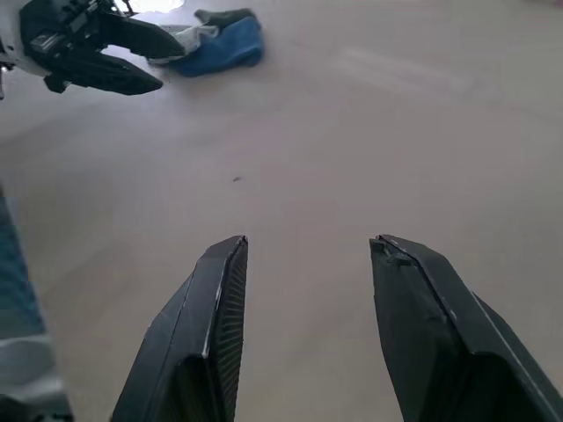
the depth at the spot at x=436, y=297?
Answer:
Depth: 2.5 inches.
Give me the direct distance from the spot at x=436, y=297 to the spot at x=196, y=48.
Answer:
My estimate is 18.1 inches.
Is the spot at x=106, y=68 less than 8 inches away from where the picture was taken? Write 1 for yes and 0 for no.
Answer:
0
